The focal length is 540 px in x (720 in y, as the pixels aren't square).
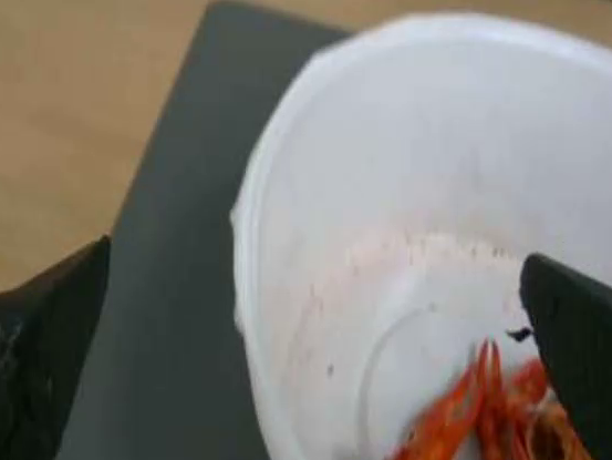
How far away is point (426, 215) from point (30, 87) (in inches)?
9.89

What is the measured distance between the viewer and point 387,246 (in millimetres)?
280

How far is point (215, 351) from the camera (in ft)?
0.835

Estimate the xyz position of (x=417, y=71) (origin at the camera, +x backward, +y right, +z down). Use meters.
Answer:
(-0.263, 0.052, -0.056)

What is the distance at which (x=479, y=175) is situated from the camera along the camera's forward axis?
285mm

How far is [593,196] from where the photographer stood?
27.4 cm

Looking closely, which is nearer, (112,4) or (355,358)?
(355,358)

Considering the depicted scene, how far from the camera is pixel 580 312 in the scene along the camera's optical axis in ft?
0.355

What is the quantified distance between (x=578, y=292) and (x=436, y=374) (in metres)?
0.149

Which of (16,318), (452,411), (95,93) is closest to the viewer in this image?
(16,318)

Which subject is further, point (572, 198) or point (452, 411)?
point (572, 198)

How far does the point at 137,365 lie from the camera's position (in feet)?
0.799

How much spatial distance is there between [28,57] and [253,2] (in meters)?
0.171

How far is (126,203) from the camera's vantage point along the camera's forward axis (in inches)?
11.62

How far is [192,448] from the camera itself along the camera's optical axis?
0.227m

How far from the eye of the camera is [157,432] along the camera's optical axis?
0.227m

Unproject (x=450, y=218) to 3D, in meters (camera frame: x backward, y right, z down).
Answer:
(-0.292, 0.076, -0.004)

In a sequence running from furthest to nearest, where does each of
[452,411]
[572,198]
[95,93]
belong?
[95,93], [572,198], [452,411]

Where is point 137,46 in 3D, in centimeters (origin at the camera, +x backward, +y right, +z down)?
(-38.0, -11.9, -9.7)

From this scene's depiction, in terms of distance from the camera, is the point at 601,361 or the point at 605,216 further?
the point at 605,216

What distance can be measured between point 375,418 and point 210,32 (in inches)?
10.06

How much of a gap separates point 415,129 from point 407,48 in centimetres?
3.1

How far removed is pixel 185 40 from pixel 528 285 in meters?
0.320
